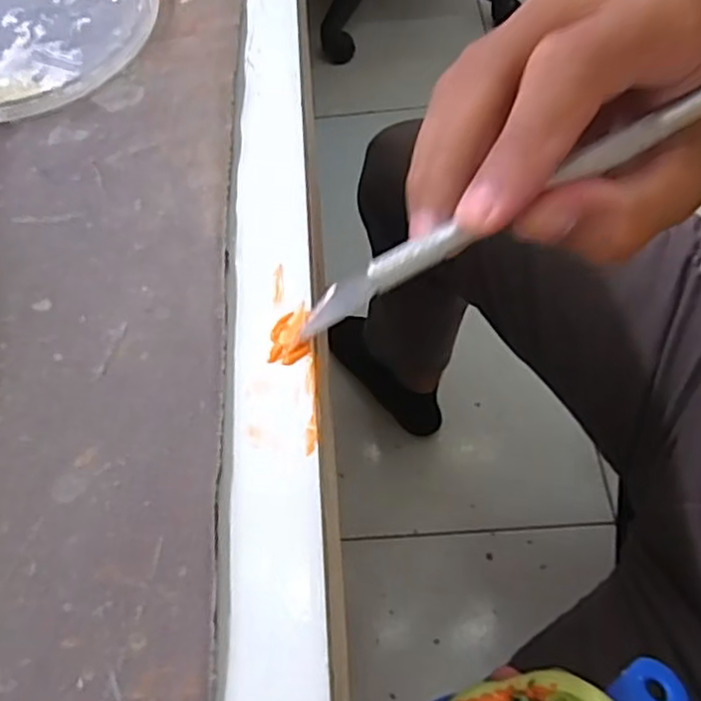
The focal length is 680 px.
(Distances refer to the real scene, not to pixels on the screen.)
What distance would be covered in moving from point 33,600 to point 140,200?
0.110m

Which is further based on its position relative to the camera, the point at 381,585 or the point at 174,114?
the point at 381,585

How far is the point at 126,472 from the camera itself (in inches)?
6.20

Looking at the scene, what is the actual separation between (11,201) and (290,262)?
8.9cm

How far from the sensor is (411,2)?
4.589 feet

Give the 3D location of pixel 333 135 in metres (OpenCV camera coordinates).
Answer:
(-0.035, -0.411, 1.270)

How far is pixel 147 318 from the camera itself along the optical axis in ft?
0.582

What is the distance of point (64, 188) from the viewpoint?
7.82 inches

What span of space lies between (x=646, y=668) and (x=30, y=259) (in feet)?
0.867

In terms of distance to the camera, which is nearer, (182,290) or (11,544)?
(11,544)

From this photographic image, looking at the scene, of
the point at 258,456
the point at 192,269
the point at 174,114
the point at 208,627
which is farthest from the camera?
the point at 174,114

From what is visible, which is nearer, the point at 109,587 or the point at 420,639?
the point at 109,587

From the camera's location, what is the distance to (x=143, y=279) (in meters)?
0.182

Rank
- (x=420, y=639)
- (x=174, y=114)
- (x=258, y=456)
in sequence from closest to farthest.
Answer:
(x=258, y=456)
(x=174, y=114)
(x=420, y=639)

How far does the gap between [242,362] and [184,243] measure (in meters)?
0.042

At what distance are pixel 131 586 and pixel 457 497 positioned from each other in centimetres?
83.4

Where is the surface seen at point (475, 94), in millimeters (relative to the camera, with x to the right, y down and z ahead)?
(32, -65, 170)

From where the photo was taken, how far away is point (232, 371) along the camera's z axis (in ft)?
0.558

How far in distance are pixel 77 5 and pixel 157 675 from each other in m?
0.222

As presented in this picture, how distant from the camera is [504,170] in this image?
165 mm

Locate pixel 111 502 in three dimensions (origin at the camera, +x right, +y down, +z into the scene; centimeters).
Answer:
(-5.5, 3.4, 15.5)

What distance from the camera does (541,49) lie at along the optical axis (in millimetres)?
160

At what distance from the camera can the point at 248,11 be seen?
238mm
